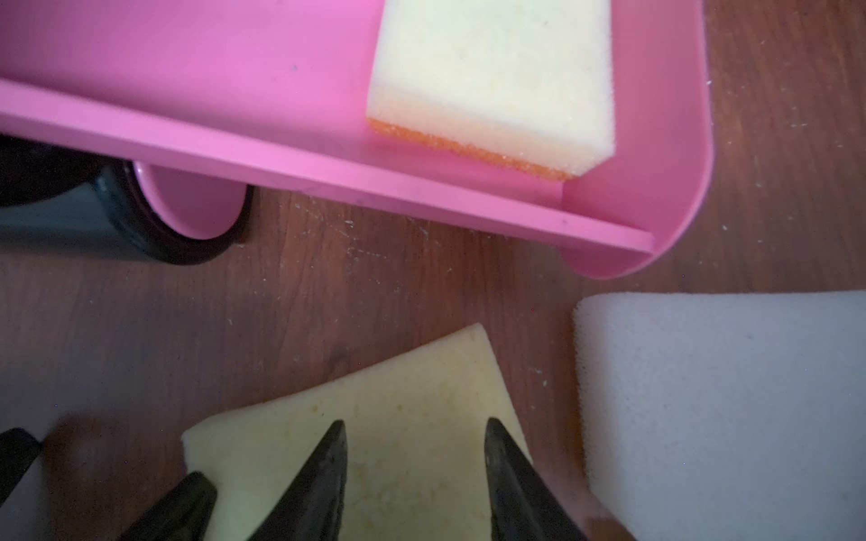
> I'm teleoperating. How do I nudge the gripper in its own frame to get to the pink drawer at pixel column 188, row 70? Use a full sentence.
The gripper-frame move from the fingertips to the pink drawer at pixel column 188, row 70 is 6.3cm left, 9.5cm up and 3.3cm forward.
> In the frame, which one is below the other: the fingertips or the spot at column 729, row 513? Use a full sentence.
In the frame, the spot at column 729, row 513 is below the fingertips.
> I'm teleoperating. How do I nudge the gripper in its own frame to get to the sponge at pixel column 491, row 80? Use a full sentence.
The gripper-frame move from the fingertips to the sponge at pixel column 491, row 80 is 2.0cm right, 9.3cm up and 3.4cm forward.
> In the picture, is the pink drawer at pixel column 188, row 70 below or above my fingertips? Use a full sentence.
In the picture, the pink drawer at pixel column 188, row 70 is above the fingertips.
